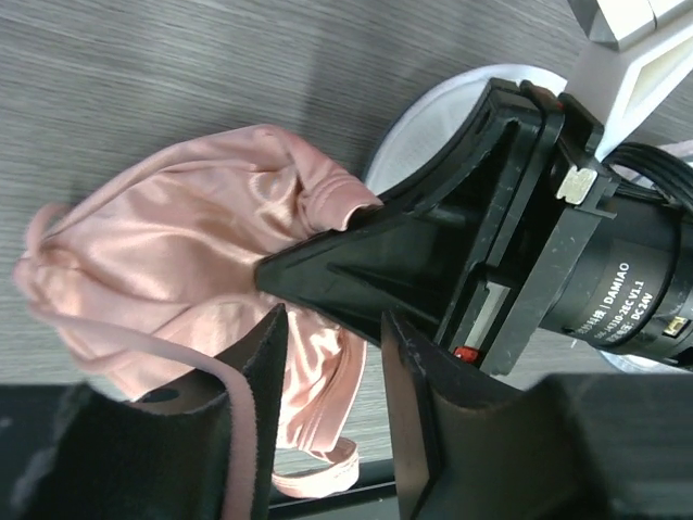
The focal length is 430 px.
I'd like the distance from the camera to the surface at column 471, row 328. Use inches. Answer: 5.7 inches.
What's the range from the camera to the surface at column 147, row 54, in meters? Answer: 0.178 meters.
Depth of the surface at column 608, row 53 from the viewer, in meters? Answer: 0.116 meters.
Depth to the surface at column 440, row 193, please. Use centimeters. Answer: 13.1 centimeters.
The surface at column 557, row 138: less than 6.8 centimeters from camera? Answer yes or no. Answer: No.
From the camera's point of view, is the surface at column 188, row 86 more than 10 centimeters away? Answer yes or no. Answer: Yes.
